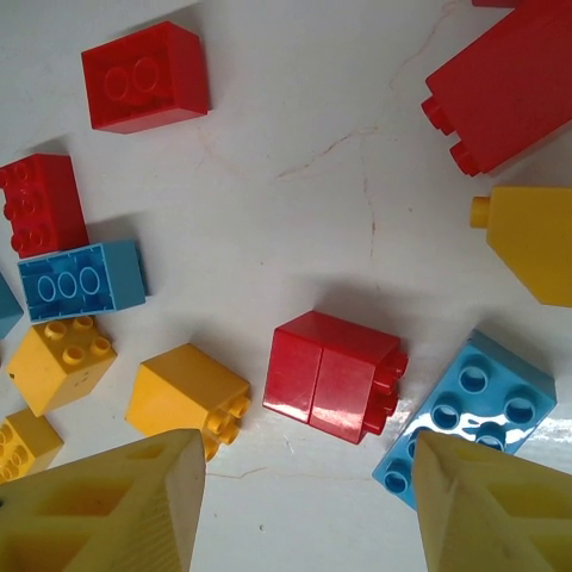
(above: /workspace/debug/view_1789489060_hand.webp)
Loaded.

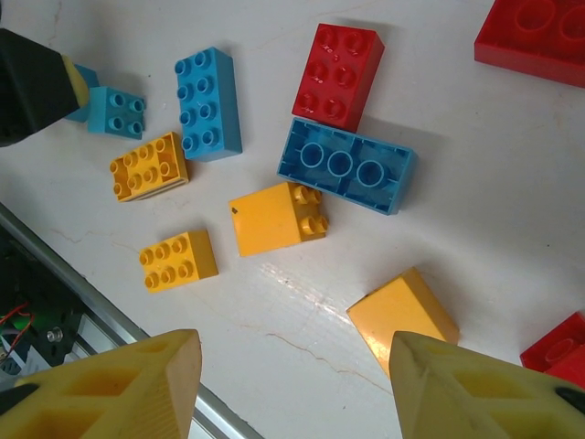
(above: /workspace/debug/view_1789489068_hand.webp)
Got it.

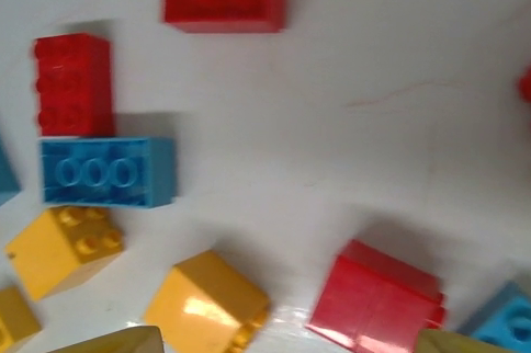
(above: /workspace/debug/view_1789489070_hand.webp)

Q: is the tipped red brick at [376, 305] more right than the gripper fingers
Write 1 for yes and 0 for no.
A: 1
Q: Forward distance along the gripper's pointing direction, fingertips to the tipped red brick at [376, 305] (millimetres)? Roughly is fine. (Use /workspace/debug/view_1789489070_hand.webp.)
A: 50mm.
